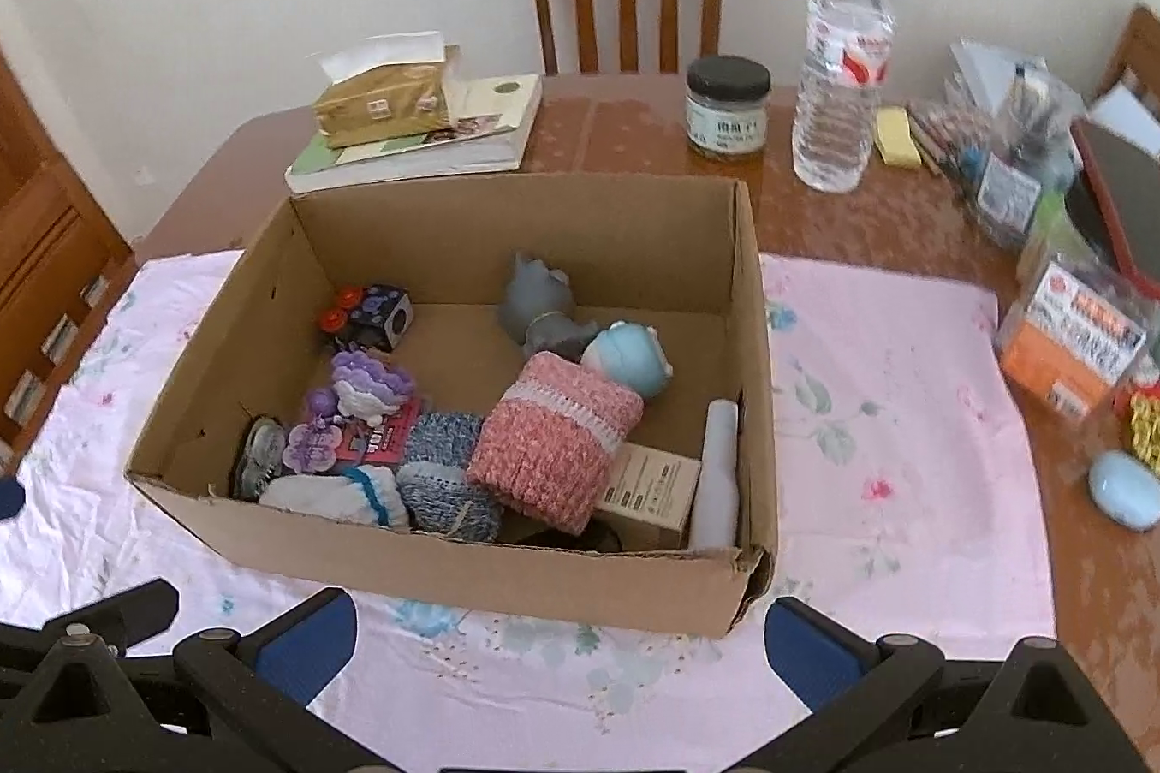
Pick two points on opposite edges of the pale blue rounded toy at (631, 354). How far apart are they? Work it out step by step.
True size ≈ 4.5 cm
Endpoints: (597, 336), (671, 375)
Size in pixels = √((671 − 597)² + (375 − 336)²) = 84 px
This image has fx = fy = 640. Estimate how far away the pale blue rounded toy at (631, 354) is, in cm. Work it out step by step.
Depth = focal length × true size / size in pixels = 640 × 4.5 / 84 = 34.3 cm
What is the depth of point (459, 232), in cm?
37.3
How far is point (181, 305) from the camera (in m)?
0.475
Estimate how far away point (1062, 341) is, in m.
0.289
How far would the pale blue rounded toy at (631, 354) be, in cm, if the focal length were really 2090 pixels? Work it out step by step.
Depth = focal length × true size / size in pixels = 2090 × 4.5 / 84 = 112.0 cm
